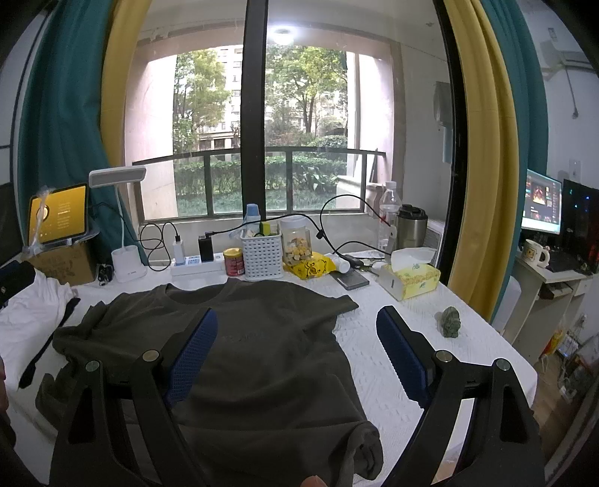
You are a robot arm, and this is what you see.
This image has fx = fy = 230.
distance pixel x=312, y=366 to pixel x=190, y=374 (m):
0.26
pixel x=190, y=374 distance from lens (m):
0.07
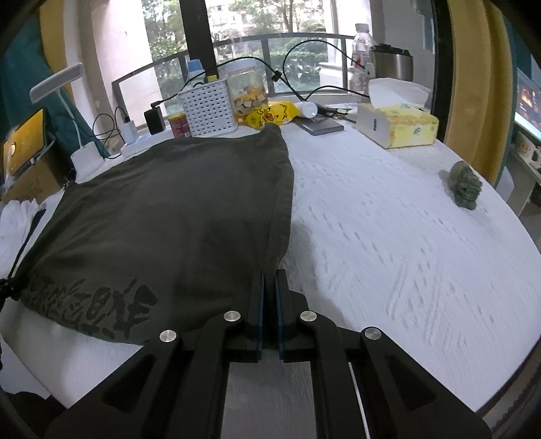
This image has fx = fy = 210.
distance pixel x=126, y=72 to pixel x=281, y=206 (m):
2.26
pixel x=165, y=252 distance from lens (m):
0.17
